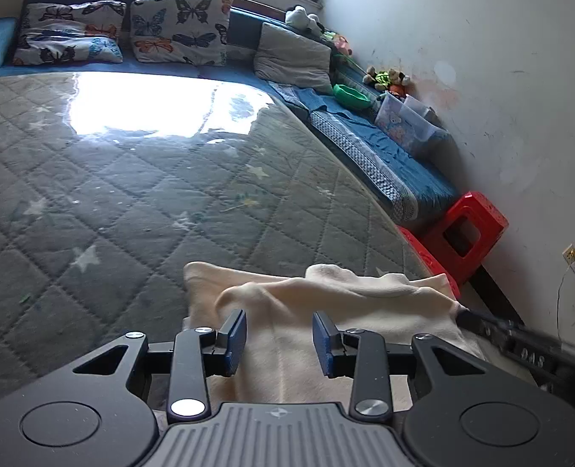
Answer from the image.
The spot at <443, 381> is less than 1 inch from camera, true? No
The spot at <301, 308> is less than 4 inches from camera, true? No
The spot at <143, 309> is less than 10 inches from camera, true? Yes
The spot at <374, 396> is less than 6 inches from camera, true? Yes
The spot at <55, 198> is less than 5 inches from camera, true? No
